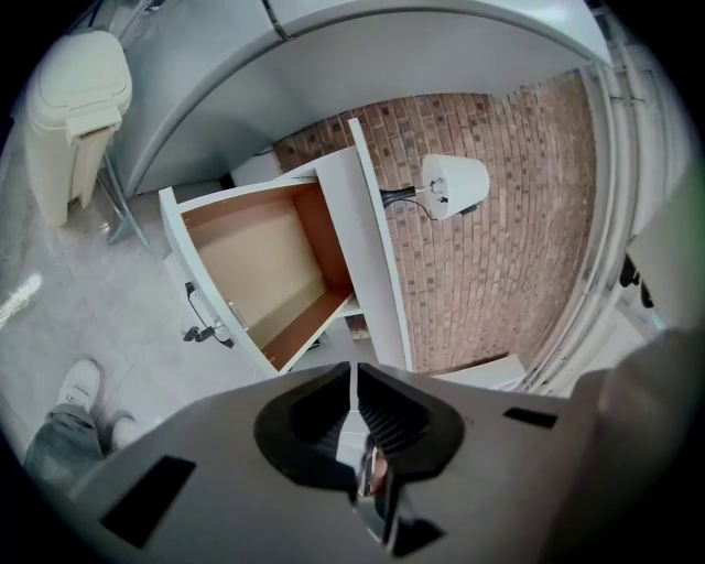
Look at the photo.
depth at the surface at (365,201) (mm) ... 279
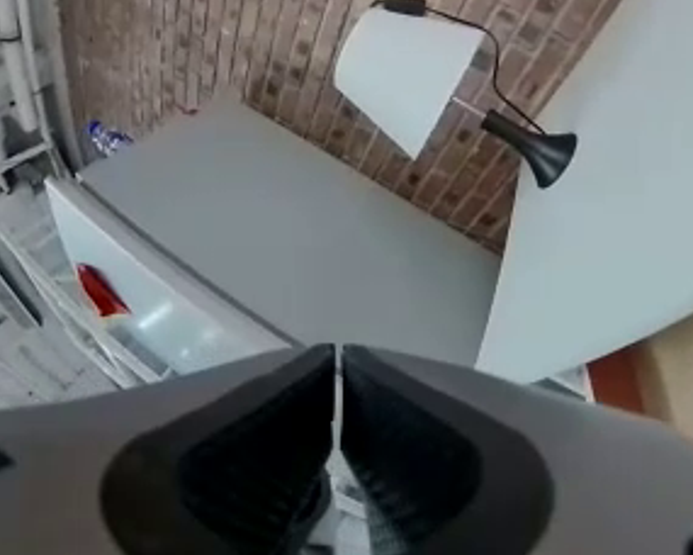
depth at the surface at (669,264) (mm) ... 241
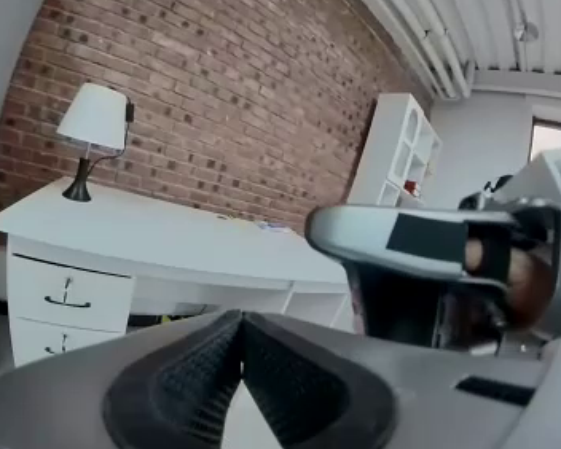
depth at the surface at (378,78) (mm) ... 1813
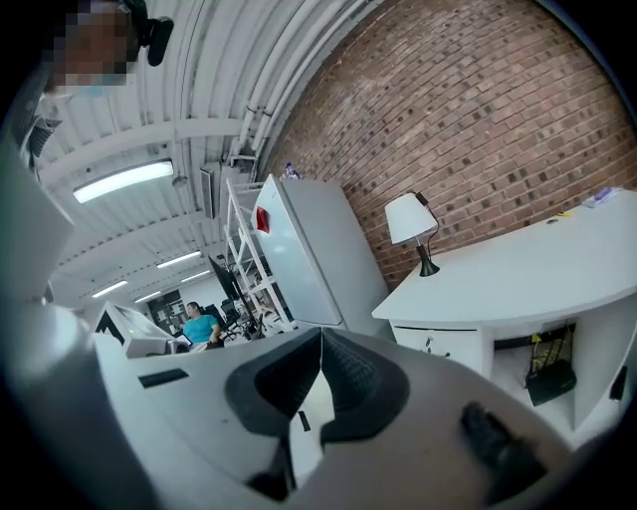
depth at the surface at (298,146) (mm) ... 1380
